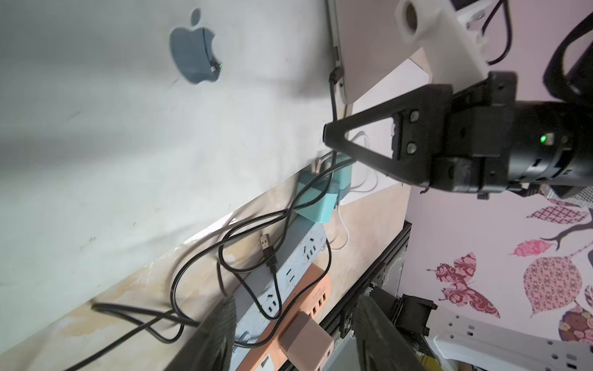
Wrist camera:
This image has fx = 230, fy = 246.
Comparing how far pixel <254, 352> and pixel <316, 15> are from the camera, the nearer is pixel <316, 15>.
In camera coordinates, pixel <451, 294> has a depth of 0.746 metres.
Seen from the camera, pixel <27, 237> lies at a depth of 0.101 metres.
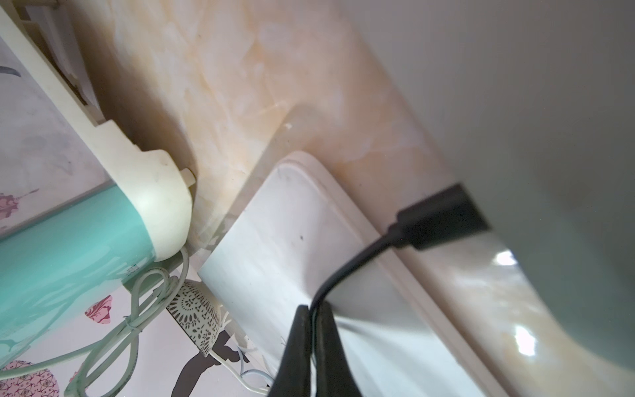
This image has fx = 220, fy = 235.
Comparing how far pixel <134, 52> and pixel <297, 64> are from the camera, the nearer is pixel <297, 64>.
In camera coordinates, pixel <327, 189> has a depth of 0.068 metres.
Seen from the camera, pixel <159, 342> lies at a depth of 0.574 metres.
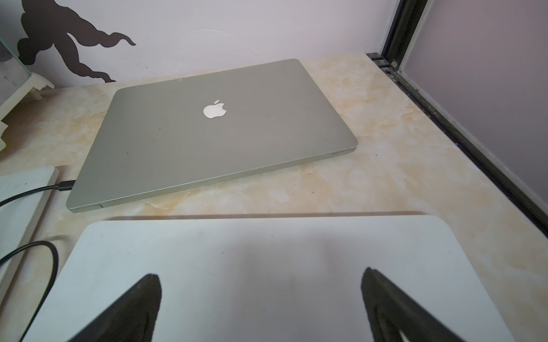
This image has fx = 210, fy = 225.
Comparing how far pixel <318, 265> and pixel <133, 49> are from the camera, the nearer is pixel <318, 265>.
In camera coordinates, pixel <150, 209> has a depth of 0.200 metres.
Seen from the camera, pixel <80, 92> lies at a depth of 0.350 metres.
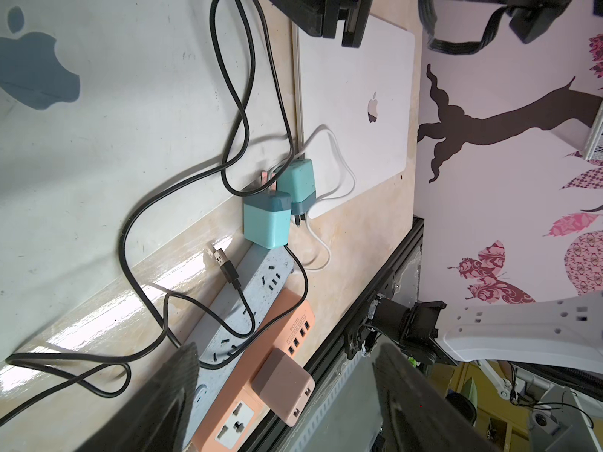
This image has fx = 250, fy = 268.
Comparing how far pixel <362, 29> and pixel <365, 418> are from the camera, the nearer is pixel <362, 29>.
In camera coordinates, pixel <513, 104> has a depth of 0.534 metres.
Seen from the camera, pixel <11, 108> lies at a depth of 0.103 metres.
